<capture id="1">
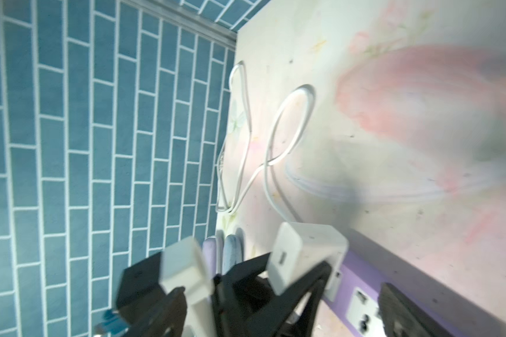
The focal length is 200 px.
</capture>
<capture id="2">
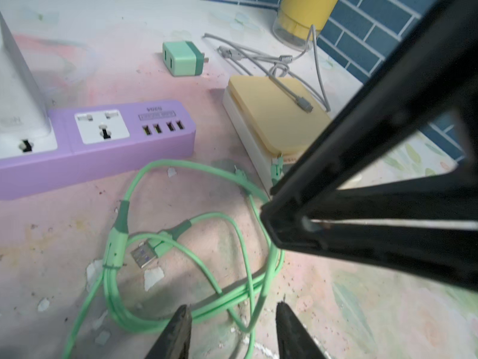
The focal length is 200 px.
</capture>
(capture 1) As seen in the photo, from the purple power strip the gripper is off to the left.
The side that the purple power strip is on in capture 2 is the left.
